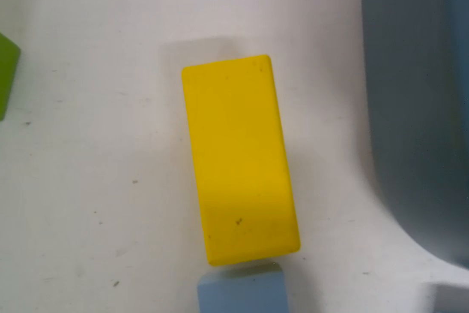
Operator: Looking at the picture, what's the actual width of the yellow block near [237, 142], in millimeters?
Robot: 27
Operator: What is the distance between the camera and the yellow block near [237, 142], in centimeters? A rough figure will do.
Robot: 9
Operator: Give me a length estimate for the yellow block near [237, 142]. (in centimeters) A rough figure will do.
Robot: 6
